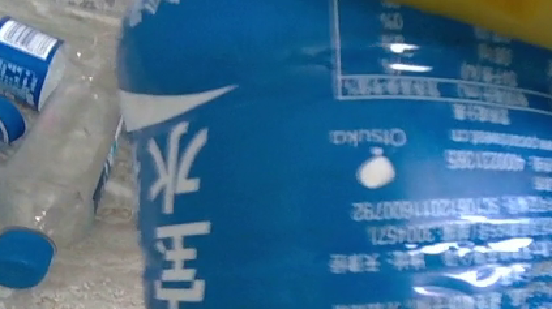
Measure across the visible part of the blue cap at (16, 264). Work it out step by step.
Actual size ≈ 3.4 cm
Opposite edges: (9, 287), (29, 229)
Size in pixels = √((29 − 9)² + (287 − 229)²) = 61 px
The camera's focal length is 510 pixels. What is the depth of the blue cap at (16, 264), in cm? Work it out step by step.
Depth = focal length × actual size / size in pixels = 510 × 3.4 / 61 = 28.4 cm
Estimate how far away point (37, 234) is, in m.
0.29
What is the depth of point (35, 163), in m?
0.30
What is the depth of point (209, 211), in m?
0.07
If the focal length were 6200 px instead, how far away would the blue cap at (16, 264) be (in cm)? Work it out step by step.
Depth = focal length × actual size / size in pixels = 6200 × 3.4 / 61 = 345.6 cm
